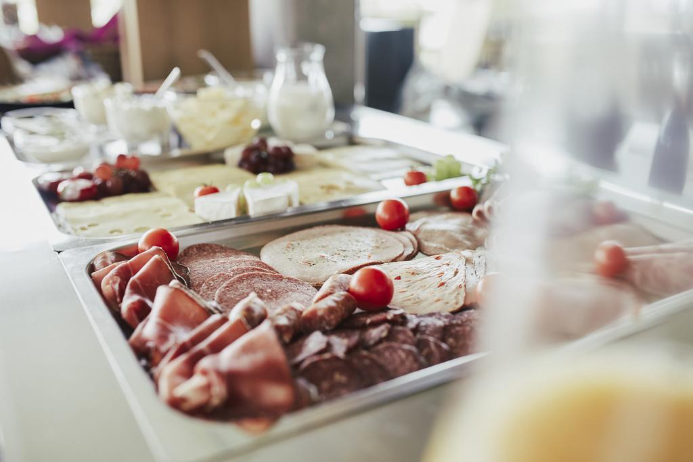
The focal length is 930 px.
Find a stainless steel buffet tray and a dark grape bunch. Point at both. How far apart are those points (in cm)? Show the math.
Stainless steel buffet tray: at (363, 132), depth ≈ 108.0 cm
Dark grape bunch: at (97, 180), depth ≈ 86.3 cm
Difference in the image plane ≈ 25.8 cm
Depth difference = 108.0 - 86.3 = 21.7 cm
Total distance = sqrt(difference in the image plane^2 + depth difference^2) = sqrt(25.8^2 + 21.7^2) = 33.7 cm
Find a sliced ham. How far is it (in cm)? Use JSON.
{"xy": [332, 251], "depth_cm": 73.3}
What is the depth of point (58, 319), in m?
0.600
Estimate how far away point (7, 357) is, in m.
0.564
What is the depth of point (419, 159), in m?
0.983
